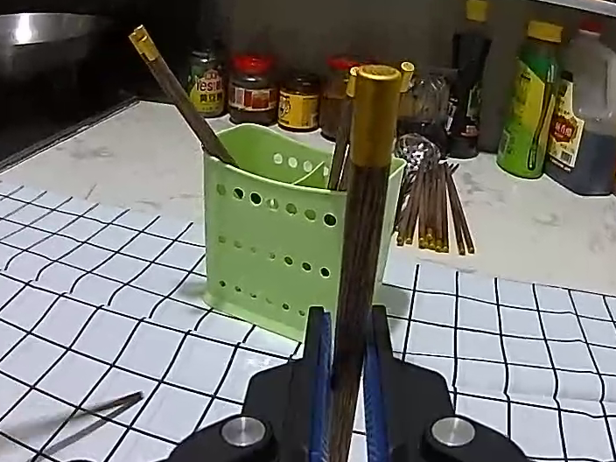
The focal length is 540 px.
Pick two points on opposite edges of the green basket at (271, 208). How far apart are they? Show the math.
True size ≈ 16.5 cm
Edge pixels: (274, 130), (274, 331)
Size in pixels = 331 − 130 = 201 px
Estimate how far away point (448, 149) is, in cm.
85.2
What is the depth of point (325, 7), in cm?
86.2
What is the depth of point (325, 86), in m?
0.868
